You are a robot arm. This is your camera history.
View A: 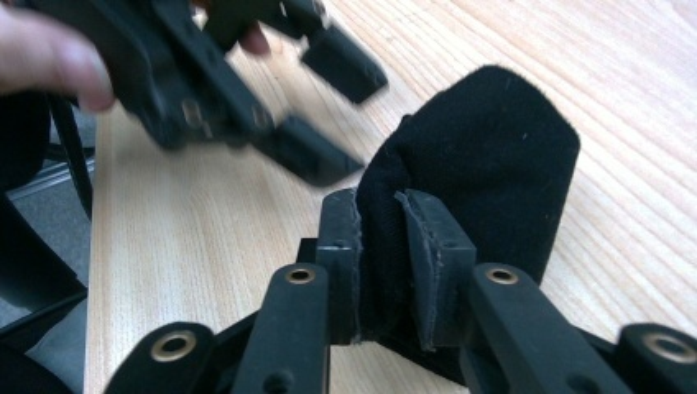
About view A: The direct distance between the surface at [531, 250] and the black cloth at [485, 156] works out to 2.8 cm.
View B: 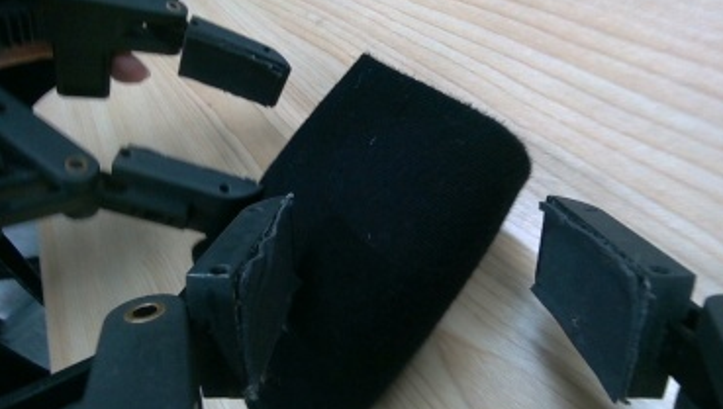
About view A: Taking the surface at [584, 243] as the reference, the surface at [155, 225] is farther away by 3.2 cm.
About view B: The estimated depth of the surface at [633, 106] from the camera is 14.3 cm.
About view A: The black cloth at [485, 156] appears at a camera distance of 9.5 cm.
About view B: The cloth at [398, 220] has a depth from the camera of 11.3 cm.
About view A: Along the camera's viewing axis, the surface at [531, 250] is 9.5 cm out.
